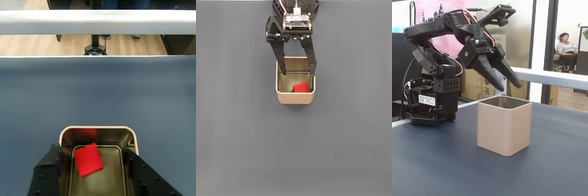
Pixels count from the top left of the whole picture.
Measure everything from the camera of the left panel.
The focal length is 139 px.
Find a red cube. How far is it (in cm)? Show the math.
Position in the image: (88, 160)
Edges: (76, 164), (100, 156)
Apparent size = √((100 - 76)² + (164 - 156)²) = 25 px
Actual size ≈ 3.4 cm
Depth = focal length × actual size / apparent size = 139 × 3.4 / 25 = 18.9 cm
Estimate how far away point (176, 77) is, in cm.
29.5
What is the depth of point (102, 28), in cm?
25.3
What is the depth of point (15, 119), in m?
0.247
